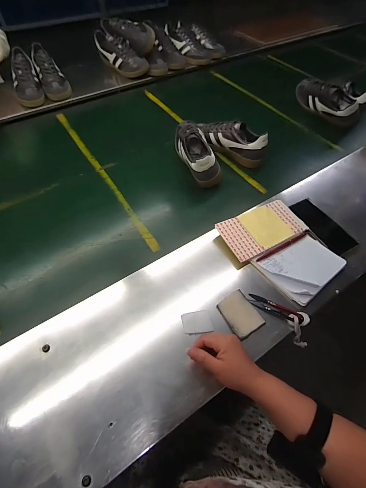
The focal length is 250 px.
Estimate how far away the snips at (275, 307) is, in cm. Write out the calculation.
Endpoints: (248, 294), (304, 320)
Actual size: about 11.6 cm
Apparent size = sqrt((304 - 248)^2 + (320 - 294)^2) = 62 px
Depth = focal length * actual size / apparent size = 250 * 11.6 / 62 = 46.8 cm
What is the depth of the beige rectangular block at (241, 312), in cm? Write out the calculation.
Endpoints: (225, 297), (253, 332)
Actual size: about 8.4 cm
Apparent size = sqrt((253 - 225)^2 + (332 - 297)^2) = 45 px
Depth = focal length * actual size / apparent size = 250 * 8.4 / 45 = 46.7 cm
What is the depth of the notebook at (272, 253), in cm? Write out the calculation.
Endpoints: (217, 223), (306, 305)
Actual size: about 26.3 cm
Apparent size = sqrt((306 - 217)^2 + (305 - 223)^2) = 121 px
Depth = focal length * actual size / apparent size = 250 * 26.3 / 121 = 54.3 cm
